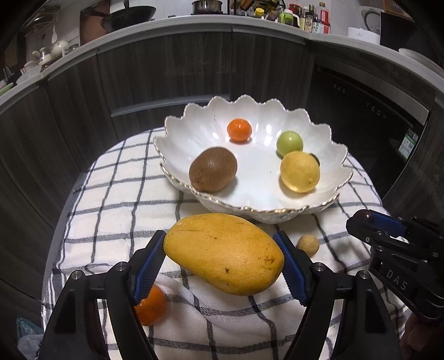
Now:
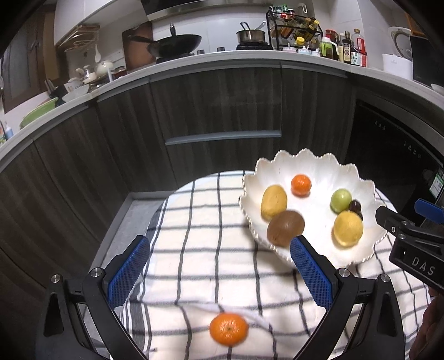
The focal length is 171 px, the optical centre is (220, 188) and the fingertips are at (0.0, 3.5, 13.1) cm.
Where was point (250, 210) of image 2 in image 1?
[171, 153]
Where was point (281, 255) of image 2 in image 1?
[205, 199]
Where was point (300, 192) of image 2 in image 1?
[239, 137]
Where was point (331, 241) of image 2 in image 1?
[279, 188]
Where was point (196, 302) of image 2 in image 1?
[104, 265]
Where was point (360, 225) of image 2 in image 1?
[314, 164]
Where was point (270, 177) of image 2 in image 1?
[202, 123]
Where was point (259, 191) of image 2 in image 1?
[185, 136]
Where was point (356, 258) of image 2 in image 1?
[312, 202]
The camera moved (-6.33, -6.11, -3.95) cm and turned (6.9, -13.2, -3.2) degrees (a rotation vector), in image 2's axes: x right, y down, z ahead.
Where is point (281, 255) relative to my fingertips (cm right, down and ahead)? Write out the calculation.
In image 1: (205, 199)
Lens distortion: too large to triangulate
Depth ≈ 19.5 cm
Right of the camera ≈ 7.8 cm
Down from the camera ≈ 8.5 cm
Offset = (right, down, depth) - fingertips = (7.8, 8.5, 19.5) - (0.0, 3.5, 13.1) = (7.8, 5.0, 6.4) cm
Between the fingers? no
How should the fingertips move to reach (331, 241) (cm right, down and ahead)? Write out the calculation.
In image 1: (279, 188)
Lens distortion: too large to triangulate
Depth ≈ 24.6 cm
Right of the camera ≈ 19.7 cm
Down from the camera ≈ 9.3 cm
Offset = (right, down, depth) - fingertips = (19.7, 9.3, 24.6) - (0.0, 3.5, 13.1) = (19.7, 5.8, 11.5) cm
Between the fingers? no
